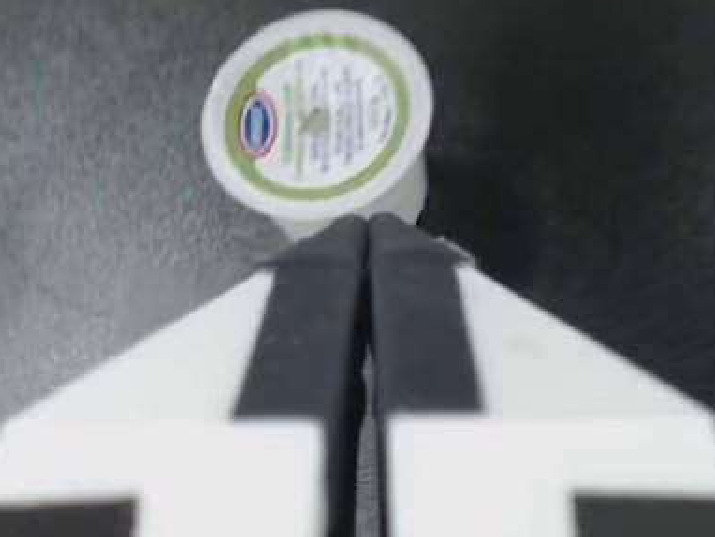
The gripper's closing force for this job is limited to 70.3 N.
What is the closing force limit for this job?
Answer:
70.3 N
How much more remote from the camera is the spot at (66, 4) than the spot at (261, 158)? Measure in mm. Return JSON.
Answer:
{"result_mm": 75}
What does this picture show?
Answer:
A black and white gripper is next to a round white container whose top has a green ring and a blue and red oval logo, on a dark surface.
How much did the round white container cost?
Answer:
The photo can't show what it cost.
